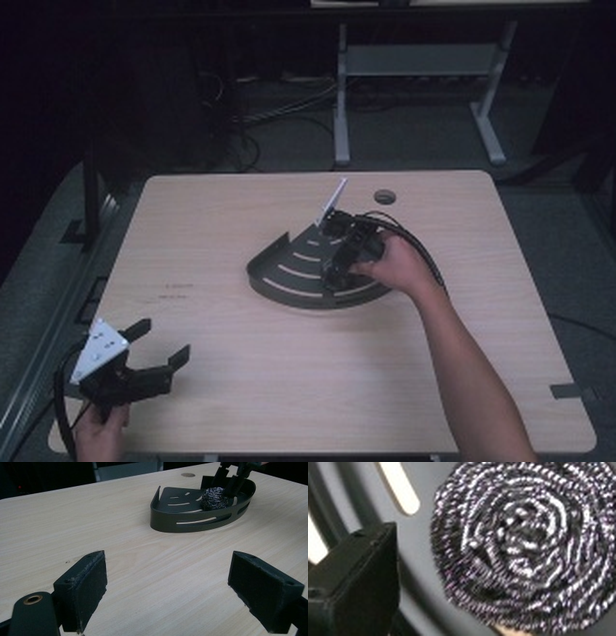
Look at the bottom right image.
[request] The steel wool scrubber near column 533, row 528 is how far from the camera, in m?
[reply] 0.10 m
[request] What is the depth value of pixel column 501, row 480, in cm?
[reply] 10 cm
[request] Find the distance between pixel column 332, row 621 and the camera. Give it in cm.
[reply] 7 cm
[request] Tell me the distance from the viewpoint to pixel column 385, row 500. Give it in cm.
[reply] 15 cm
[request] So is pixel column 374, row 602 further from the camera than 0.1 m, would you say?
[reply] no
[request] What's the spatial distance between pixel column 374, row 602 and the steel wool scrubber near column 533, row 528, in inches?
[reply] 2 in
